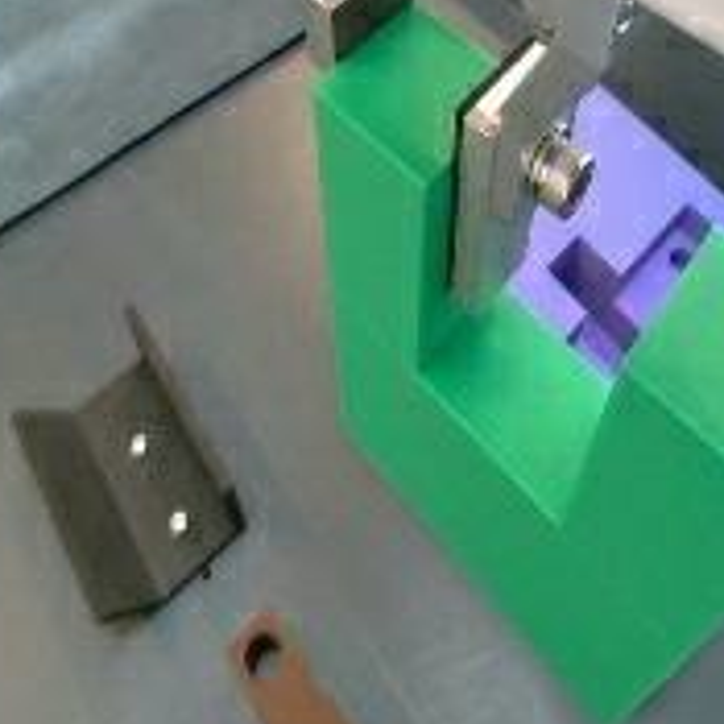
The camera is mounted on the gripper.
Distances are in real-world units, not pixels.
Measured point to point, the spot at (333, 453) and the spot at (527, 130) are 32 cm apart.
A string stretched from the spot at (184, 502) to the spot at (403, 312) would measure 29 cm.
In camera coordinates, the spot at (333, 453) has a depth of 42 cm.
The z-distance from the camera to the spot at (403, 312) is 15 cm.
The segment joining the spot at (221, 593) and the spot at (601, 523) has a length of 30 cm.
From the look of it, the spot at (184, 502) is 40 cm from the camera.
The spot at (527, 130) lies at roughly 11 cm from the camera.
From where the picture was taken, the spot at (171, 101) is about 54 cm away.
